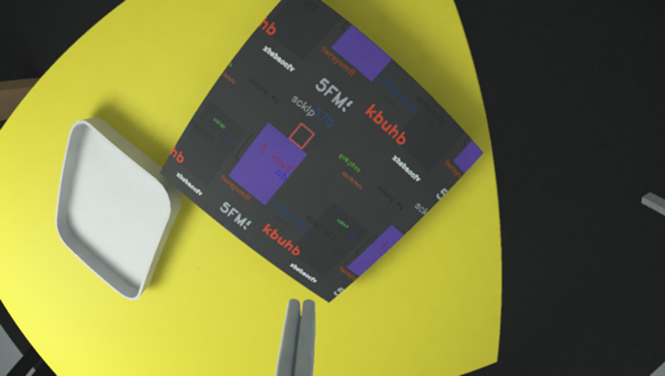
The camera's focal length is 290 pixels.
Does point (270, 316) lie beyond 0.7 metres of the camera? Return a boolean. false
Given 0.2 metres, is the tray located at (114, 207) nearer the camera than that? Return a boolean. false
whether the box located at (317, 148) is farther from the viewer than point (525, 275)
Return a boolean. false
How far back from the lens is point (367, 244)? [m] 0.230
I want to know how far the box located at (317, 148) is from point (270, 316). [m] 0.194
